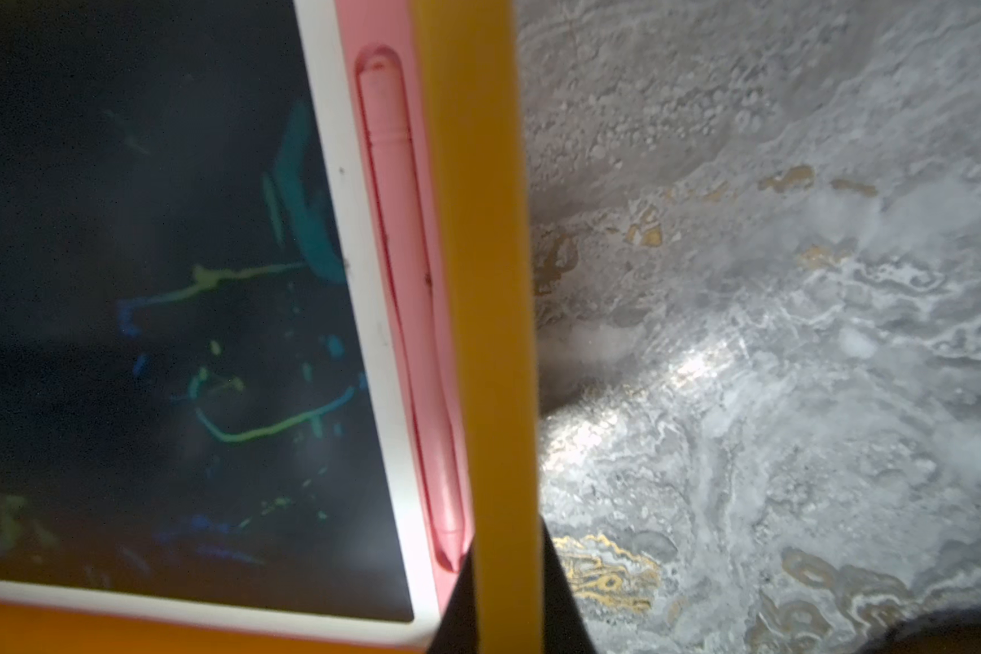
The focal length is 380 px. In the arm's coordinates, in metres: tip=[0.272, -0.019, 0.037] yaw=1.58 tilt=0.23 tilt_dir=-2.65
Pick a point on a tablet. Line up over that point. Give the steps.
Tablet: pixel (204, 466)
Where the gripper would land: (528, 466)
Gap right in the picture ≈ -0.092 m
Gap up in the picture ≈ 0.008 m
Picture right, in the arm's axes = (cos(yaw), sin(yaw)) = (cos(1.58), sin(1.58)) = (-0.009, 1.000)
Picture up, in the arm's axes = (-sin(yaw), cos(yaw)) = (-1.000, -0.009)
Move = gap right × picture right + gap up × picture up = -0.092 × (-0.009, 1.000) + 0.008 × (-1.000, -0.009) = (-0.007, -0.092) m
Goal = tip + move = (0.272, -0.019) + (-0.007, -0.092) = (0.265, -0.111) m
Distance to move = √((-0.007)² + (-0.092)²) = 0.092 m
Lined up already (within 0.02 m)? 0.092 ≥ 0.02, so no
